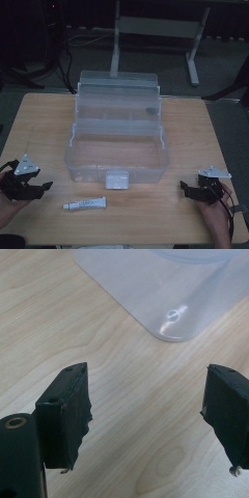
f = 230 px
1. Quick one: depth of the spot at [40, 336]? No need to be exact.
around 22 cm
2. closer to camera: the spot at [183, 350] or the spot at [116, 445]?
the spot at [116, 445]
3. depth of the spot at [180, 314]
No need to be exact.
around 21 cm
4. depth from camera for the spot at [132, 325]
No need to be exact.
around 21 cm
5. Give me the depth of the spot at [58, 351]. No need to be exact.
around 21 cm
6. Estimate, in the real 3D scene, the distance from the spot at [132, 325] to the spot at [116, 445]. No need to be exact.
around 11 cm
